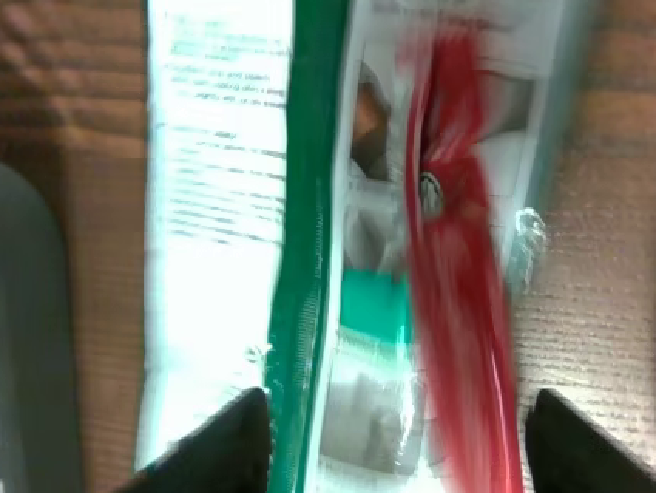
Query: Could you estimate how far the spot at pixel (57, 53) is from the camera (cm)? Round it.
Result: Estimated at 19 centimetres.
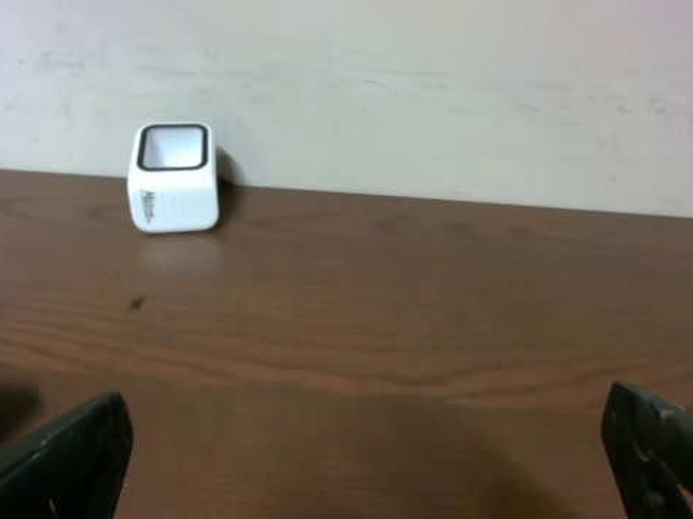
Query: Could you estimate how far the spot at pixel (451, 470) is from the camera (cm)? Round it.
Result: Estimated at 27 centimetres.
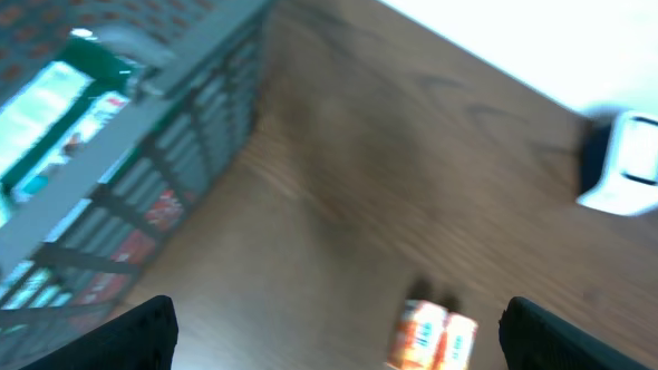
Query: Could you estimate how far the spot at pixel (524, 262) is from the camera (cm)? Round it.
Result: Estimated at 47 centimetres.
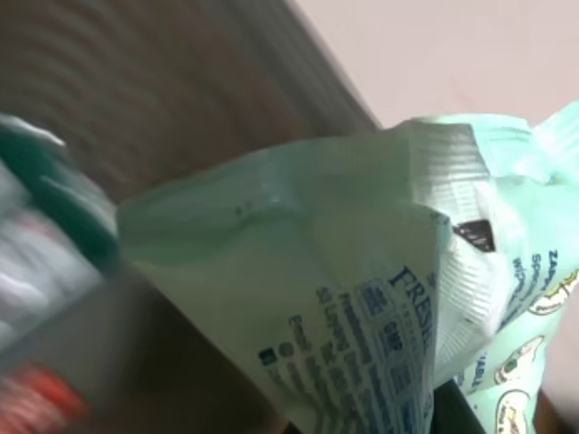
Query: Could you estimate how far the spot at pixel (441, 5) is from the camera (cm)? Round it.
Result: Estimated at 55 centimetres.
